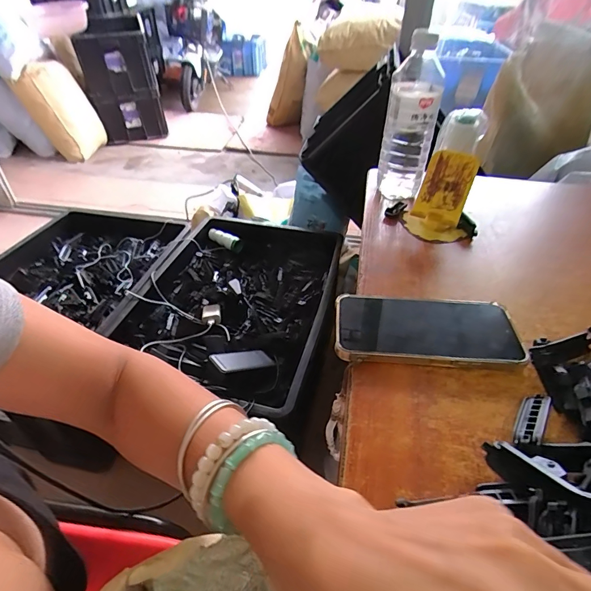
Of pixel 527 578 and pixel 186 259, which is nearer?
pixel 527 578

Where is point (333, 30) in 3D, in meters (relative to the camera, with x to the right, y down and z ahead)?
(0.159, -1.118, 1.609)

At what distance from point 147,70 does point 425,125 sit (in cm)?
238.1

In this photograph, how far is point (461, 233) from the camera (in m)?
0.511

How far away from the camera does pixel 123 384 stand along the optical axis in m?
0.249

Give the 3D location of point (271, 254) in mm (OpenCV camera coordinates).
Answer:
(-67, -116, 1077)

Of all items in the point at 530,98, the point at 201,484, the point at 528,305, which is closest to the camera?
the point at 201,484

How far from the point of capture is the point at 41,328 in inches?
9.21

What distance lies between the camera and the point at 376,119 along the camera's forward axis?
0.798m

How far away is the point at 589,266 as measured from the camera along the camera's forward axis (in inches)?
18.71

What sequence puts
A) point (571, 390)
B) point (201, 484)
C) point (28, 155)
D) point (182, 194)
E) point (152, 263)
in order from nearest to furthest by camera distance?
point (201, 484)
point (571, 390)
point (152, 263)
point (182, 194)
point (28, 155)

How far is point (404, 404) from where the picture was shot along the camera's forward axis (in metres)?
0.312

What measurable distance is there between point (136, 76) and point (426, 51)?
2.378m

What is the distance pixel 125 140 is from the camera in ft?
8.137

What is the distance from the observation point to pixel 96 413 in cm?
25.3

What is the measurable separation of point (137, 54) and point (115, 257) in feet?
6.235

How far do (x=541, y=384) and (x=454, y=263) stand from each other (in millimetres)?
185

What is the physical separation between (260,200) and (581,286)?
113.7 cm

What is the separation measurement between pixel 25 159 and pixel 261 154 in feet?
4.561

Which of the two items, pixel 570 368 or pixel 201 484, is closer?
pixel 201 484

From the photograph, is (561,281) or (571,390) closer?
(571,390)

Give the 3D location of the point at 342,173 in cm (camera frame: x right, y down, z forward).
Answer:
(11.5, -30.1, 93.7)

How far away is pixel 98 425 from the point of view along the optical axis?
0.864 feet
